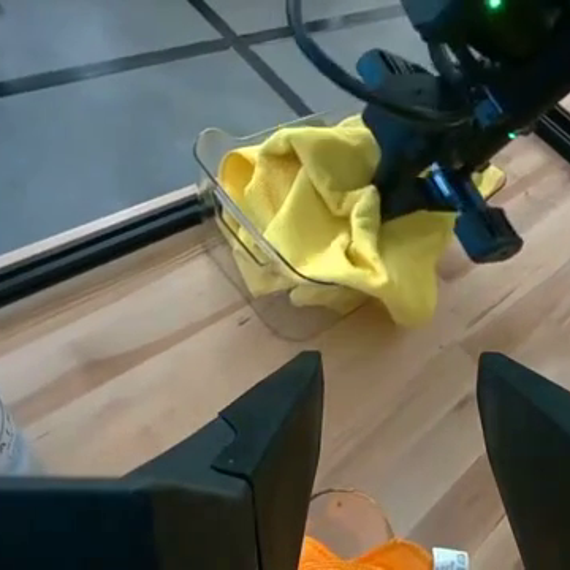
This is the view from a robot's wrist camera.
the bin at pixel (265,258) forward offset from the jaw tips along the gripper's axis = 32 cm.
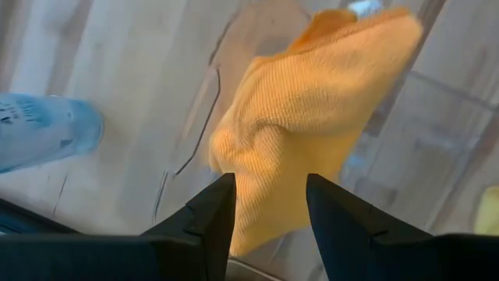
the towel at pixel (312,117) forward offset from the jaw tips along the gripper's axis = 6 cm.
